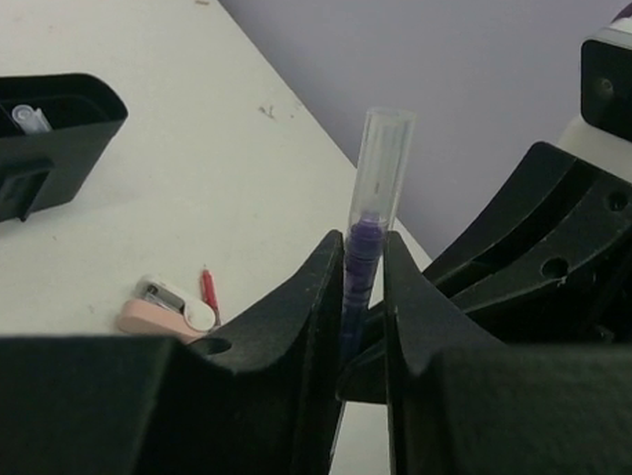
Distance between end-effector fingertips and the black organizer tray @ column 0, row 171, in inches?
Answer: 12.3 inches
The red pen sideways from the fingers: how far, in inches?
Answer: 5.7 inches left
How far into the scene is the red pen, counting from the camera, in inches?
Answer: 18.3 inches
